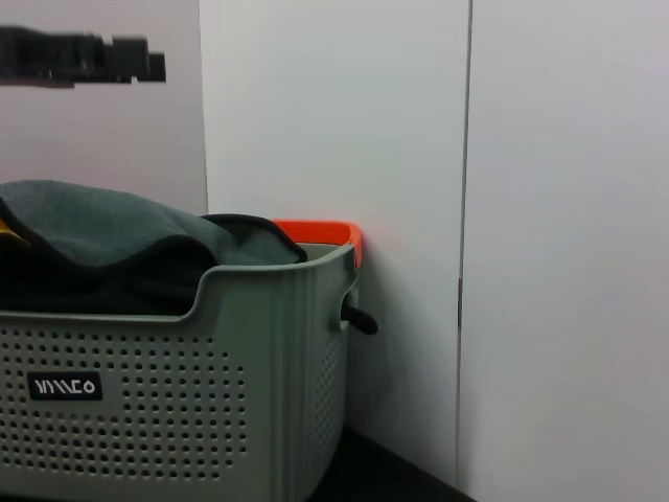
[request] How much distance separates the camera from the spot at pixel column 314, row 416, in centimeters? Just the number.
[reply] 48.3
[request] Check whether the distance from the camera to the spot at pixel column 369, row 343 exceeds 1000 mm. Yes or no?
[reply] no
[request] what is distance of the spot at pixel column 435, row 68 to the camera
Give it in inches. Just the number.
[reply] 21.3
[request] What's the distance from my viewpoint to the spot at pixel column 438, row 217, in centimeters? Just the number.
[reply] 56.0
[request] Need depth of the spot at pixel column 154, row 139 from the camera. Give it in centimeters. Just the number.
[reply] 76.8
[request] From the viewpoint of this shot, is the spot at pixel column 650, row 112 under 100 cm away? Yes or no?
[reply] yes
